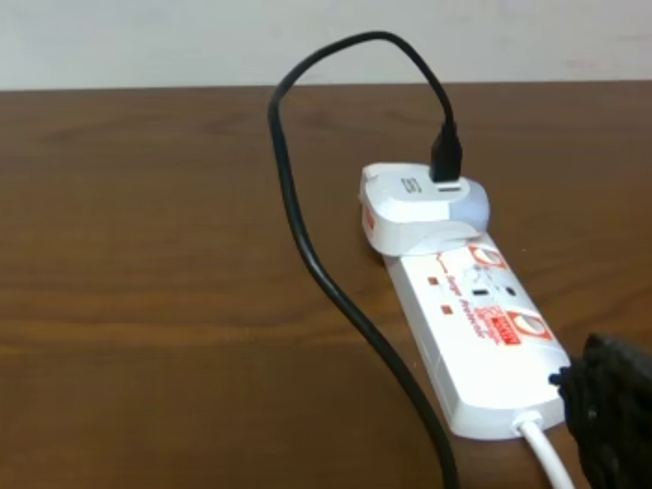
The remaining forward travel before the fingers are even with the white adapter at <491, 350> is 156 mm.
The sideways correction needed to align the end effector with the white adapter at <491, 350> is 111 mm right.
